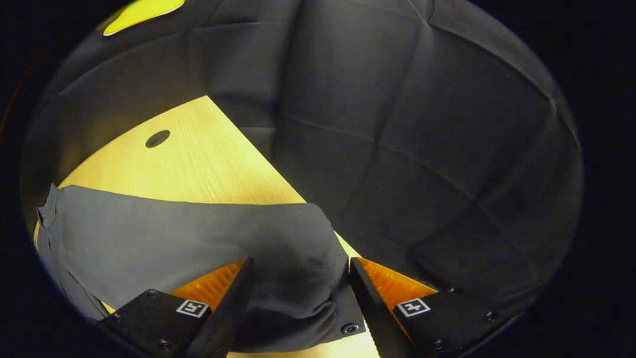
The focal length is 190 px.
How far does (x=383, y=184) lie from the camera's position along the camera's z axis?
1.408 ft

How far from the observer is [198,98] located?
0.361 m

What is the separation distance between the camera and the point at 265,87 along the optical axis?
417 millimetres

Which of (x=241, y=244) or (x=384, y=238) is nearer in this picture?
(x=241, y=244)

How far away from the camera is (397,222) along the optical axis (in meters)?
0.471

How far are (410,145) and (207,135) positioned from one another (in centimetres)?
37.5

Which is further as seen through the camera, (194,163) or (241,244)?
(194,163)

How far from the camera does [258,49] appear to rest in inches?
13.03

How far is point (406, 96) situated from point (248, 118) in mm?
393

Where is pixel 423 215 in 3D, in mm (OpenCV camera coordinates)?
(266, 100, 419)

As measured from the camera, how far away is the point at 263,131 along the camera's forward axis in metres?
0.511

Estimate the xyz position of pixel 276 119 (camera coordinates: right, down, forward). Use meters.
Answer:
(-0.106, -0.180, 0.473)

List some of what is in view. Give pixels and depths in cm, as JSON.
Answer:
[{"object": "table", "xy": [185, 165], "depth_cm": 21.7}]

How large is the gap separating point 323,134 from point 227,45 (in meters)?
0.334

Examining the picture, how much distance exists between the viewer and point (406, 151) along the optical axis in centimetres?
35.9

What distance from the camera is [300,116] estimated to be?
0.416m

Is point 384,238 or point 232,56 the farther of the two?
point 384,238

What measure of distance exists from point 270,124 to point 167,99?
0.294 metres
